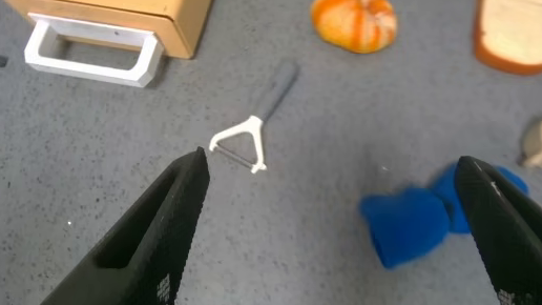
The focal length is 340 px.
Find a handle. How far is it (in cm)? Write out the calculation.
Position in the image: (51, 26)
Edge pixels: (28, 40), (159, 61)
Size in the image = √((159 - 28)² + (61 - 40)²) = 133 px
True size ≈ 15.1 cm
Depth = focal length · true size / size in the image = 340 · 15.1 / 133 = 38.6 cm
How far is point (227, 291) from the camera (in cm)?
35.4
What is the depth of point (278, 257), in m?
0.364
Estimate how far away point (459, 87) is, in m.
0.420
